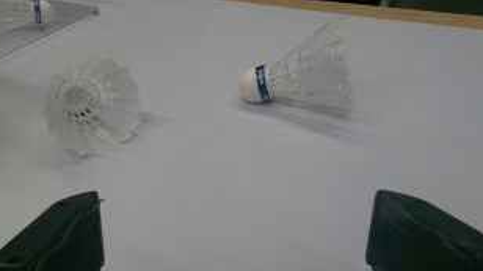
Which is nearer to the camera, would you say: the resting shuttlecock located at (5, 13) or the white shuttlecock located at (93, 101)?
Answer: The white shuttlecock, it seems.
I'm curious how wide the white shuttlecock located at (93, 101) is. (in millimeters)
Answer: About 64 mm across.
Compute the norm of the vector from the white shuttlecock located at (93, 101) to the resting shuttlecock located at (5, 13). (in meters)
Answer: Looks like 0.274 m.
